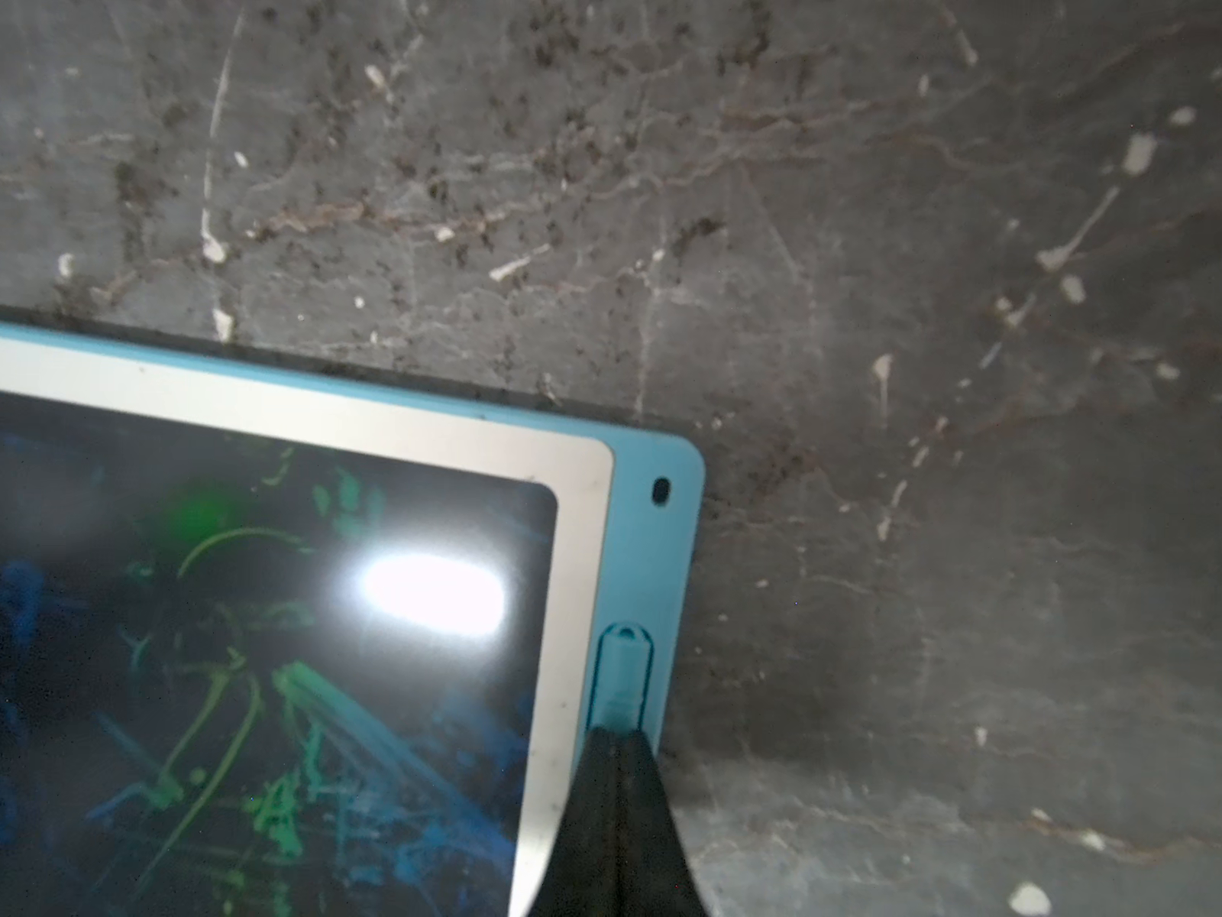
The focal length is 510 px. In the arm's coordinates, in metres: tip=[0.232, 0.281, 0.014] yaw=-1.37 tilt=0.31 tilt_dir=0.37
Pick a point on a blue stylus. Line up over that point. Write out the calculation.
Blue stylus: pixel (622, 669)
Spot straight below the gripper: (636, 732)
Gap right in the image ~ -0.003 m
Gap up in the image ~ 0.015 m
Image right, in the arm's axes = (cos(yaw), sin(yaw)) = (cos(-1.37), sin(-1.37)) = (0.199, -0.980)
Image up, in the arm's axes = (-sin(yaw), cos(yaw)) = (0.980, 0.199)
Move = gap right * image right + gap up * image up = -0.003 * (0.199, -0.980) + 0.015 * (0.980, 0.199) = (0.014, 0.006) m
Goal = tip + move = (0.232, 0.281) + (0.014, 0.006) = (0.246, 0.287) m
Distance to move = sqrt(0.014**2 + 0.006**2) = 0.015 m
Lined up already (within 0.02 m)? 0.015 < 0.02, so yes
